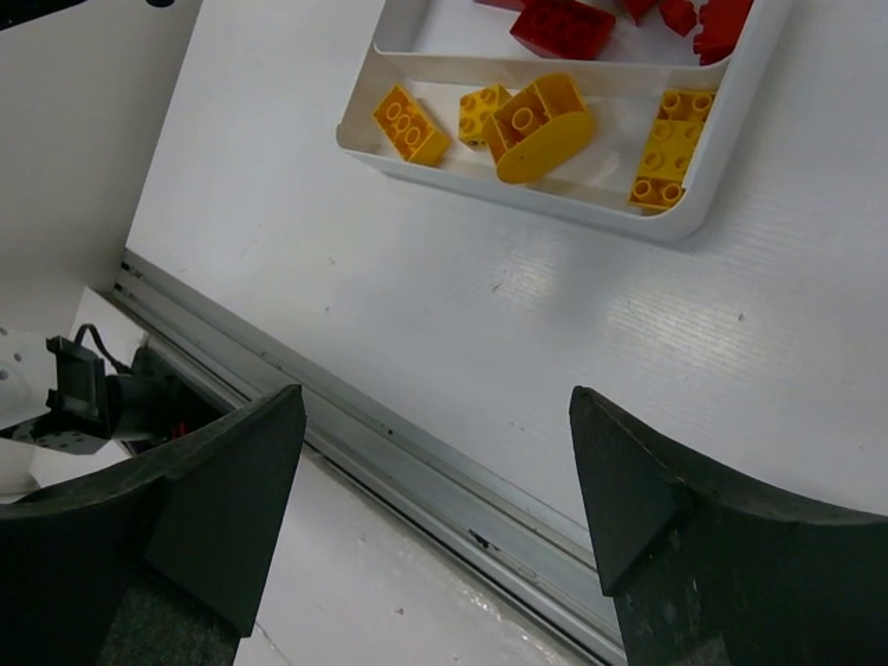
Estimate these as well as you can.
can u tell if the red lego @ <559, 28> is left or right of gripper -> Right.
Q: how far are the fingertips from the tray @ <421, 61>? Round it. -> Approx. 32 cm.
